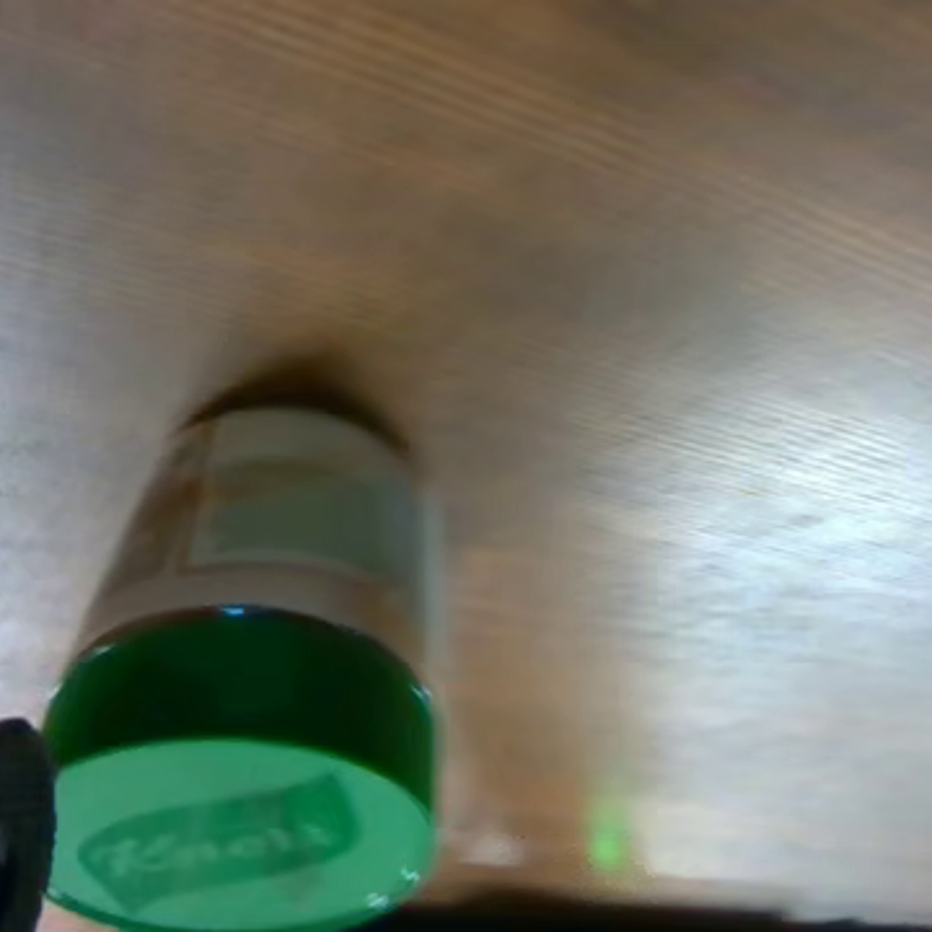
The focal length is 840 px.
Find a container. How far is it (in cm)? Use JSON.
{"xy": [244, 710], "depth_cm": 11.9}
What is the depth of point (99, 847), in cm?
12.7
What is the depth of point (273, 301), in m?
0.163
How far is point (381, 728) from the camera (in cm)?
13.2
